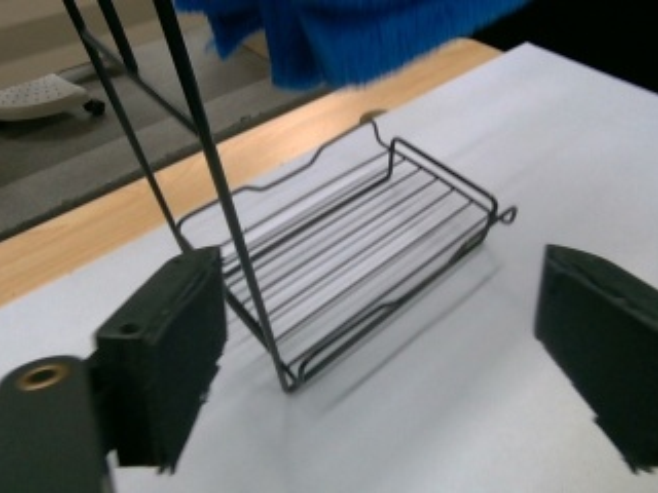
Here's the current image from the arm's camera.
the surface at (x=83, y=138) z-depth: 1505 mm
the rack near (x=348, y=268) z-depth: 340 mm
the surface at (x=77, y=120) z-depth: 1580 mm
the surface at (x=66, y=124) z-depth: 1568 mm
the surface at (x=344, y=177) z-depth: 411 mm
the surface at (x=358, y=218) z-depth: 376 mm
